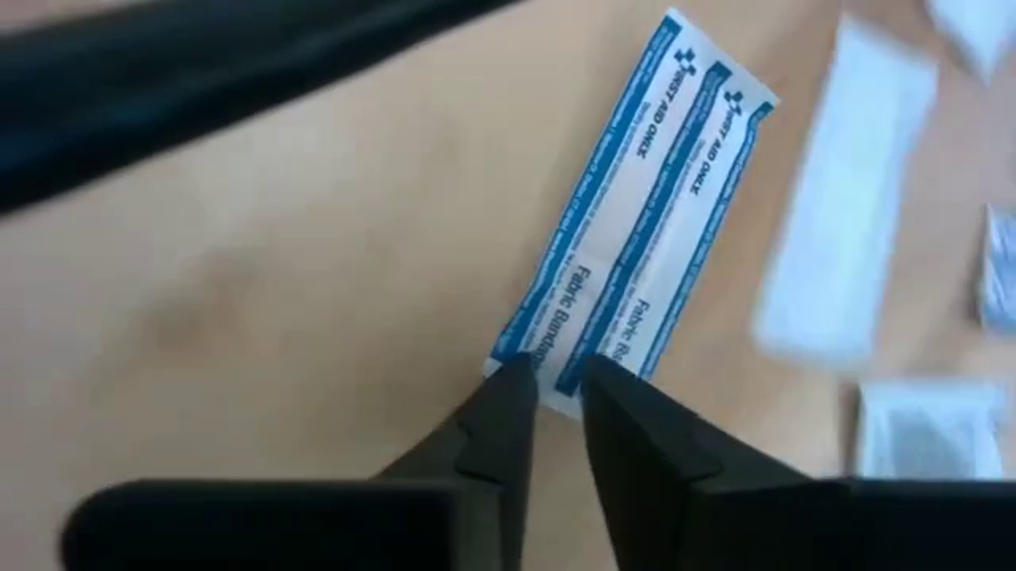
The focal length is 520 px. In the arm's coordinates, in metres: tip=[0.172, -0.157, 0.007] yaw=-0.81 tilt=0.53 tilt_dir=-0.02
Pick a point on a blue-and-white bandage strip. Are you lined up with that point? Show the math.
Blue-and-white bandage strip: pixel (645, 222)
Going straight down, the gripper lands at: (559, 379)
Gap right in the image ≈ 0.016 m
Gap up in the image ≈ 0.033 m
Image right, in the arm's axes = (cos(yaw), sin(yaw)) = (cos(-0.81), sin(-0.81)) = (0.689, -0.724)
Image up, in the arm's axes = (-sin(yaw), cos(yaw)) = (0.724, 0.689)
Move = gap right * image right + gap up * image up = 0.016 * (0.689, -0.724) + 0.033 * (0.724, 0.689) = (0.035, 0.011) m
Target = tip + move = (0.172, -0.157) + (0.035, 0.011) = (0.207, -0.146) m
Length of the move = sqrt(0.035^2 + 0.011^2) = 0.037 m
Lined up (within 0.02 m)? 0.037 >= 0.02, so no
